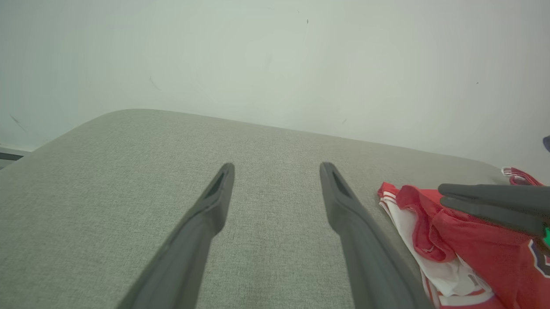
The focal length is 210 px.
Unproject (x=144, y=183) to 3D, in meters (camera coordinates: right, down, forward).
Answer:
(-0.165, 0.036, 0.263)

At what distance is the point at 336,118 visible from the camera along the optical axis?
694mm

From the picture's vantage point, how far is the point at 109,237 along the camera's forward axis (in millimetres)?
198

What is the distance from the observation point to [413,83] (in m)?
0.648

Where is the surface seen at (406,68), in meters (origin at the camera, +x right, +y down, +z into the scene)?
(0.393, -0.257, 0.628)

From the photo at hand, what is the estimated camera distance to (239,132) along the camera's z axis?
1.417 feet

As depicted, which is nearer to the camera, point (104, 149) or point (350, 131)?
point (104, 149)

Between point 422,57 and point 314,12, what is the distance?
1.131ft

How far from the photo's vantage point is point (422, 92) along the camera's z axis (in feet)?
2.169

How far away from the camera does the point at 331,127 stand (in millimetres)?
707

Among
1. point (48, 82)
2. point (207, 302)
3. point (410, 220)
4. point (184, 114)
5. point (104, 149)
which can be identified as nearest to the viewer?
point (207, 302)

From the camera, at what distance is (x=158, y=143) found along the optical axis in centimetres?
34.6

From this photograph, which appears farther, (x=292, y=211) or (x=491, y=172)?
(x=491, y=172)

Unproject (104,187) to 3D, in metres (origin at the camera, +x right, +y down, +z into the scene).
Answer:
(-0.206, 0.040, 0.247)

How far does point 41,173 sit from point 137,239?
0.604ft

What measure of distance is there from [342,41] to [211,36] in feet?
1.179

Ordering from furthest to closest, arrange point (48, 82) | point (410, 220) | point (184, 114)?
point (48, 82), point (184, 114), point (410, 220)

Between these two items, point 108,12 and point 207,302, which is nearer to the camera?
point 207,302

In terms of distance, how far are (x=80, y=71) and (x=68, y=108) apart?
0.137 m

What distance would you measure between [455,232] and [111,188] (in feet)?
1.266

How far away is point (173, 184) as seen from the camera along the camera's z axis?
26.7 centimetres

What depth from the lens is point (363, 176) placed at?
0.358 m

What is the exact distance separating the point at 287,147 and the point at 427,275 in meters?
0.273
